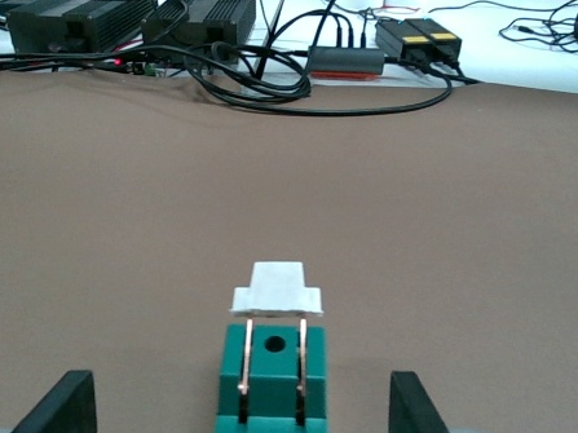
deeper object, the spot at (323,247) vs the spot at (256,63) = the spot at (256,63)
